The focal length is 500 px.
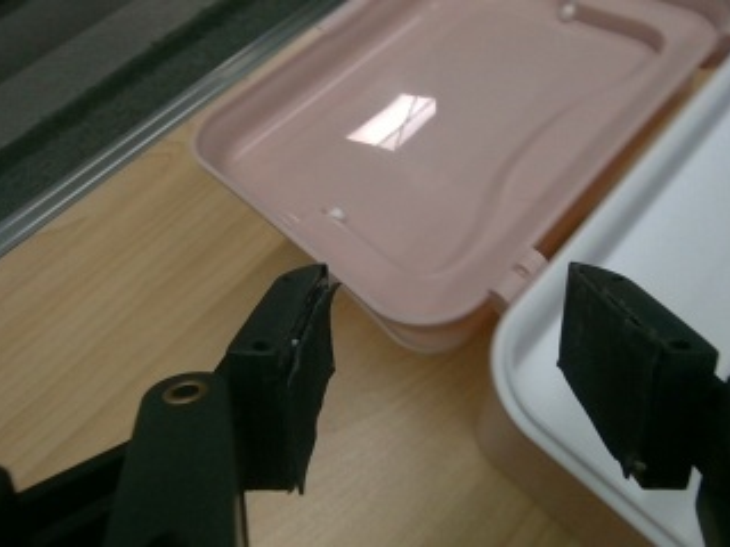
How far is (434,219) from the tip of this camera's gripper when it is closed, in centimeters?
9.7

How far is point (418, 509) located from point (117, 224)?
0.258m

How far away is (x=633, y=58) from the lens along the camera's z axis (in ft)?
0.738

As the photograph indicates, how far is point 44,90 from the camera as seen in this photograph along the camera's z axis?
4.156 ft

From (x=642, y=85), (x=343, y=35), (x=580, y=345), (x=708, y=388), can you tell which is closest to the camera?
(x=708, y=388)

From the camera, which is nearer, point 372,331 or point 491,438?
point 491,438

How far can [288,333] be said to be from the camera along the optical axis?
77 mm

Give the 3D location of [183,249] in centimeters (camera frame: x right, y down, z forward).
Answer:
(-11.4, -1.5, 32.2)

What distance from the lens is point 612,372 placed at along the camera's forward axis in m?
0.080

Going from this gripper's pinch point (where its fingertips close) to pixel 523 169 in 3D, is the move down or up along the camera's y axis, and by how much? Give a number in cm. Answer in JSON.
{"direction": "up", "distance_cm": 5.2}

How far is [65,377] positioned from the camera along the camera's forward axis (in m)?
0.293

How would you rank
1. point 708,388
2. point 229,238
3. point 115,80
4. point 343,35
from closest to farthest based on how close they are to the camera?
point 708,388, point 343,35, point 229,238, point 115,80

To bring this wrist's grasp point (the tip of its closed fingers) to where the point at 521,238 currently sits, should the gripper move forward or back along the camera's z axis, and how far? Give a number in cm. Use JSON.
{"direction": "forward", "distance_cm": 7.4}

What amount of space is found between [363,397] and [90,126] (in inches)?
47.22

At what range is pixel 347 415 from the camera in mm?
264

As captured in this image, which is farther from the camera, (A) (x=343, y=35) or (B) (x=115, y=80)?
(B) (x=115, y=80)

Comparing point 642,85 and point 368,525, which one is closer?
point 642,85

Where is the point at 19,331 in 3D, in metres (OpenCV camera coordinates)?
(-0.207, 0.035, 0.309)

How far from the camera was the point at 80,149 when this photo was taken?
116.8 centimetres

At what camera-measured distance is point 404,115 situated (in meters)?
0.239

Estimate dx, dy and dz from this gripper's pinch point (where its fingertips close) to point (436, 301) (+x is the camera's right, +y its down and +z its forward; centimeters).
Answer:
(0.9, 0.3, 6.7)

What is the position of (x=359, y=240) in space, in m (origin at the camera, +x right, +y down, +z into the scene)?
(-0.002, -0.014, 0.204)

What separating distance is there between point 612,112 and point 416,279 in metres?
0.116

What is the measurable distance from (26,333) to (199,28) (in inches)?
47.96

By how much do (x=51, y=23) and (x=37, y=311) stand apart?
1414mm

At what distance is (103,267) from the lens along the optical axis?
0.322 metres

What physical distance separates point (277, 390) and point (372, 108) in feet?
0.651
